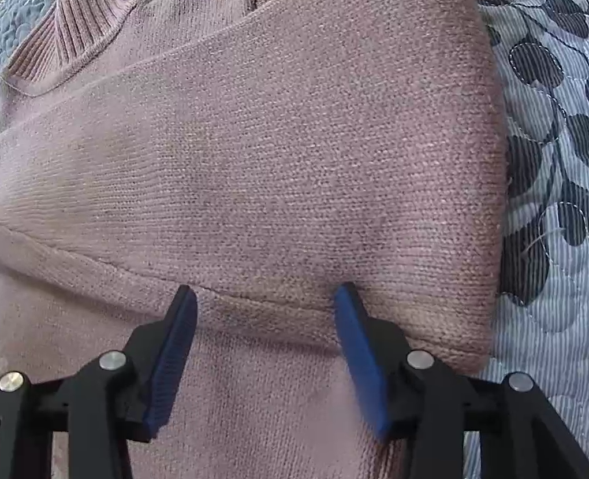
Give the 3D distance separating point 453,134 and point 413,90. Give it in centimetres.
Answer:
About 1.9 cm, straight-line.
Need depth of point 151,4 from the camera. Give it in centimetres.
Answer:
About 17.4 cm.
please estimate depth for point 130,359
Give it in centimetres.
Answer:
It's roughly 7.7 cm from the lens.
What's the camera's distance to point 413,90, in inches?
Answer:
Estimated at 3.8 in.
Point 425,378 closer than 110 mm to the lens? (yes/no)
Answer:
yes
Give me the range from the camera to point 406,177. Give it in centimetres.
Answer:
The depth is 10.1 cm.
